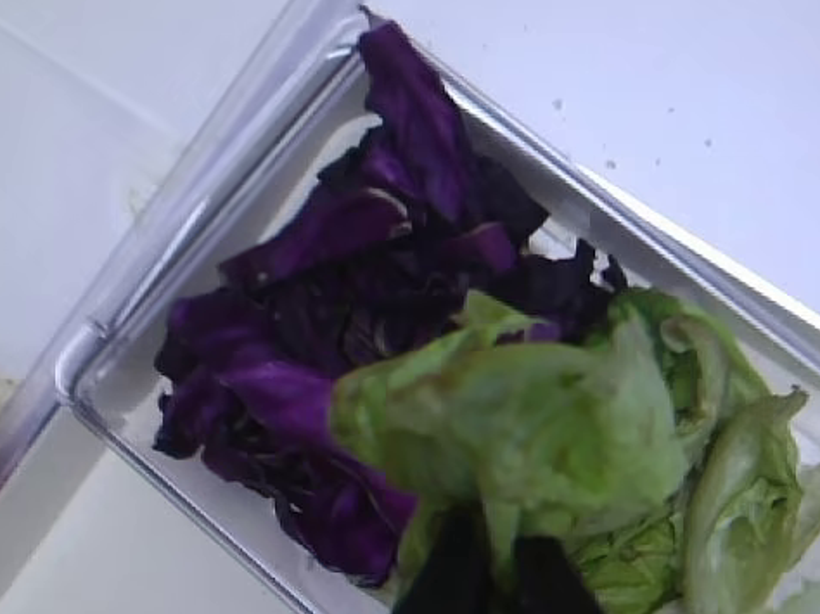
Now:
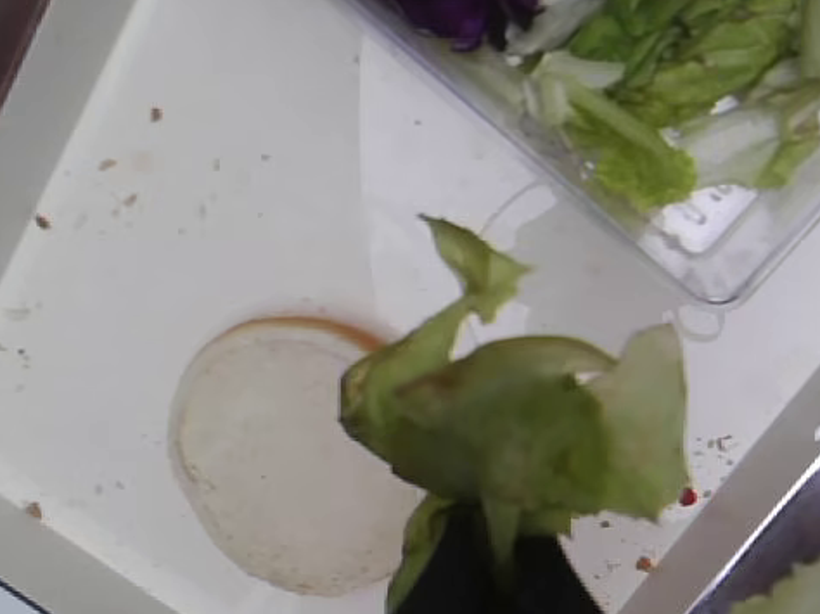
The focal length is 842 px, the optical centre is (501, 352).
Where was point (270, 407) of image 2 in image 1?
out of view
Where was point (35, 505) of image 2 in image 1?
out of view
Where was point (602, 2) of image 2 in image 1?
hidden
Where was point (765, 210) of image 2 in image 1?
out of view
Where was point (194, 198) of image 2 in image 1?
out of view
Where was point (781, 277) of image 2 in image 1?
out of view
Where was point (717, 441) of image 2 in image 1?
out of view
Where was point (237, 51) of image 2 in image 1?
[152, 565]
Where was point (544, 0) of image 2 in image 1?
hidden
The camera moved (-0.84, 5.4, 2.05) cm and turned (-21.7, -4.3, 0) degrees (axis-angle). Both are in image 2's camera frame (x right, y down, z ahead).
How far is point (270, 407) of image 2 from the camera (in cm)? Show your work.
Match in image 1: out of view, so can't triangulate
Estimated depth ≈ 27.0 cm
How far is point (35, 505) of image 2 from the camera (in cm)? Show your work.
Match in image 1: out of view, so can't triangulate
Estimated depth ≈ 30.6 cm
